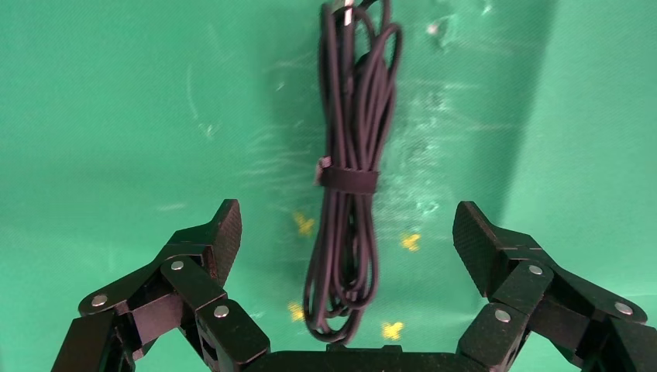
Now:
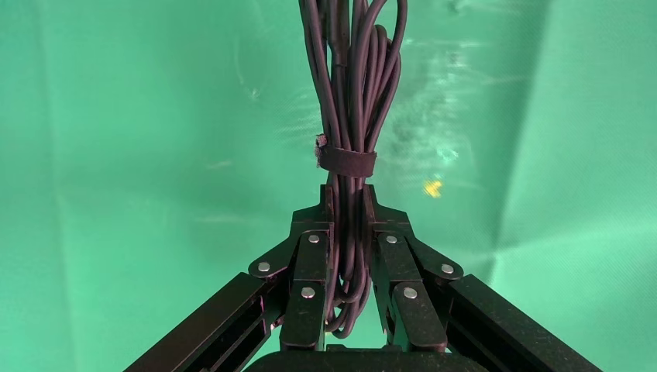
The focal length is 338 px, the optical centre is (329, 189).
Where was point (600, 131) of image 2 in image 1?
[594, 186]
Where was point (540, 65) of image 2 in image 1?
[532, 113]
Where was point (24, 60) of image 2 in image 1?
out of view
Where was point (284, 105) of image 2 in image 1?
[244, 144]
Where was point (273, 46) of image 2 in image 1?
[231, 78]
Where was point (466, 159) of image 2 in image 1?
[447, 211]
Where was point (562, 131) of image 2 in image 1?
[553, 185]
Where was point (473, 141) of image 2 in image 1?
[456, 192]
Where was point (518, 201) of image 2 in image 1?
hidden
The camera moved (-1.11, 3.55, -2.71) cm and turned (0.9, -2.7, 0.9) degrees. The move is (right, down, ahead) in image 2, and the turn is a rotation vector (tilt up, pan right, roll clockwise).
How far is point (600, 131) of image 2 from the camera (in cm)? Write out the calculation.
In image 1: (594, 186)
Lens distortion: small
Without the rotation = (594, 186) rotated by (-0.9, 2.7, -0.9) degrees = (621, 187)
Disparity in y = 187 - 131 = 56 px
Pixels from centre = 187 - 189 = -2 px
Depth = (focal length * move down - pixels from centre * move ahead) / disparity = (338 * 3.55 - (-2) * (-2.71)) / 56 = (1199.9 - 5.42) / 56 = 1194.48 / 56 = 21.3 cm
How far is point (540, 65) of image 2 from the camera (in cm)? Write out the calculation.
In image 1: (532, 113)
Lens distortion: small
Without the rotation = (532, 113) rotated by (-0.9, 2.7, -0.9) degrees = (552, 113)
Disparity in y = 113 - 65 = 48 px
Pixels from centre = 113 - 189 = -76 px
Depth = (focal length * move down - pixels from centre * move ahead) / disparity = (338 * 3.55 - (-76) * (-2.71)) / 48 = (1199.9 - 205.96) / 48 = 993.94 / 48 = 20.7 cm
